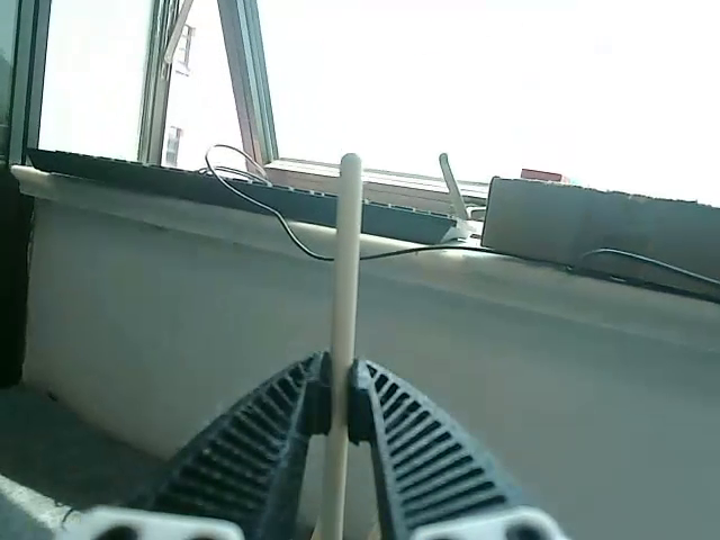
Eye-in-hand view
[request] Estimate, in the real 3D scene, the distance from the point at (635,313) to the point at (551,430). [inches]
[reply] 4.4 inches.
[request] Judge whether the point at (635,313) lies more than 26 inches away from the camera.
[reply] No.
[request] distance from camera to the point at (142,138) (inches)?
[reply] 29.1 inches.
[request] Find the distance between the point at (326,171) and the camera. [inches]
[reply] 34.3 inches.
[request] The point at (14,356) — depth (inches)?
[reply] 25.5 inches.
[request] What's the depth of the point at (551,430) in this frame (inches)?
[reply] 14.8 inches.
